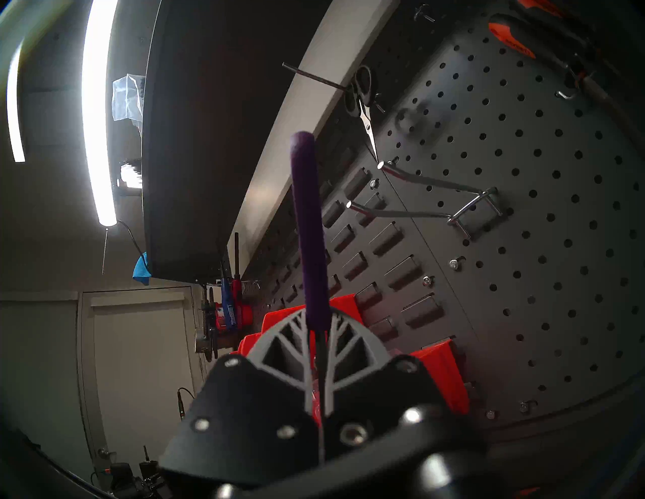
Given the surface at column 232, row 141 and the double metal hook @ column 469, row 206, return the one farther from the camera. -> the surface at column 232, row 141
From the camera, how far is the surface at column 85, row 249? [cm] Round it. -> roughly 217 cm
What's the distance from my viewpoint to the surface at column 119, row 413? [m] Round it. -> roughly 1.61 m
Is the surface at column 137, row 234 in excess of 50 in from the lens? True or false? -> true
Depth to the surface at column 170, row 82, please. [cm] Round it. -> roughly 43 cm
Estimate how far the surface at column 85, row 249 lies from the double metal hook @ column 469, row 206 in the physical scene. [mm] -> roughly 3224 mm
